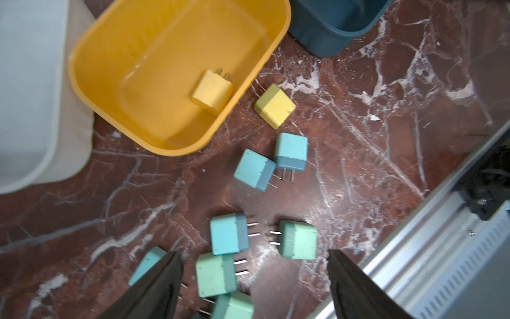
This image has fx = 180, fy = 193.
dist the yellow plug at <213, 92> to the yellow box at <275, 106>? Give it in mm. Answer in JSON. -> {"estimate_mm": 85}
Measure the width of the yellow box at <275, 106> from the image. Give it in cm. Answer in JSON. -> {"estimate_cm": 4}
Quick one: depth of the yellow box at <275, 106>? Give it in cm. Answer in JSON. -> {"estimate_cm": 25}
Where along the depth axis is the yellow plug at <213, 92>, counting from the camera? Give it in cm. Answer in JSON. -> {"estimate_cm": 23}
